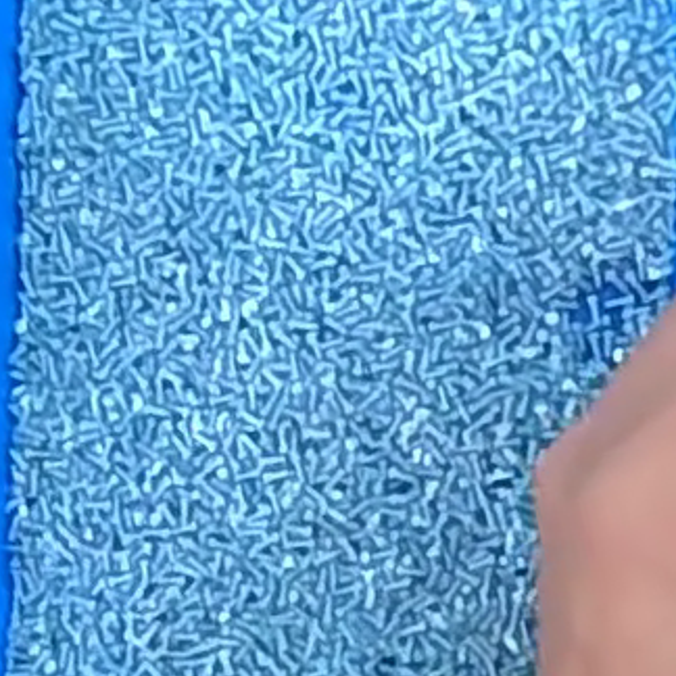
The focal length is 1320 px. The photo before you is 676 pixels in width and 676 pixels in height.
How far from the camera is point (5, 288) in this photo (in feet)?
0.957

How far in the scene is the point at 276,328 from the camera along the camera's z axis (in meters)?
0.294

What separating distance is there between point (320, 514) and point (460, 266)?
0.063m

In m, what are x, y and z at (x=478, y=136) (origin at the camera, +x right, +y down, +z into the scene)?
(0.030, -0.044, 0.296)

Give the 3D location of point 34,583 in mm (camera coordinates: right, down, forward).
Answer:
(-68, 55, 292)

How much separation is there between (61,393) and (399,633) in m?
0.092

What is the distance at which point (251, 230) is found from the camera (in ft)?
0.973

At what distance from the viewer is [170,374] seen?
294mm

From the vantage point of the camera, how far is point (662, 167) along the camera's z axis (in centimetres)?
29.2

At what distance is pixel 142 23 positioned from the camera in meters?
0.297

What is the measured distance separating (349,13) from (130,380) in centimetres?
9.5

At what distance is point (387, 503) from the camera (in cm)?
29.0

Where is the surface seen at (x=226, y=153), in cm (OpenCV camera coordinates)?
(-2.5, -4.1, 29.7)

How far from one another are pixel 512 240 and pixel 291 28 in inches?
2.68

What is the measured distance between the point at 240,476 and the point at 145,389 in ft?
0.096

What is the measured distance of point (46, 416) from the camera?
0.293m

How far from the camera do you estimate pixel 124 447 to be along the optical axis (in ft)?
0.960
